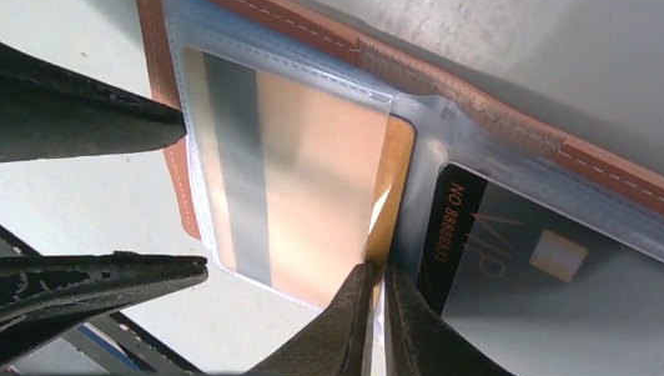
Depth ordering question: the surface at (466, 109) in front of the surface at (169, 138) relative to the camera? Return JSON.
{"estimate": true}
which of the surface at (39, 38) and the surface at (449, 26) does the camera see from farther away
Return JSON.
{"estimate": "surface at (39, 38)"}
Report the depth difference of the surface at (189, 246) with respect to the surface at (55, 324). Use cm. Return JSON.
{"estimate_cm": 8.8}
Report the depth value at the surface at (382, 241). Use cm. Return JSON.
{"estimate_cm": 13.4}
Could you work out the distance between the surface at (466, 109) and the surface at (55, 324)? Use cm. Return JSON.
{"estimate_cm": 10.3}
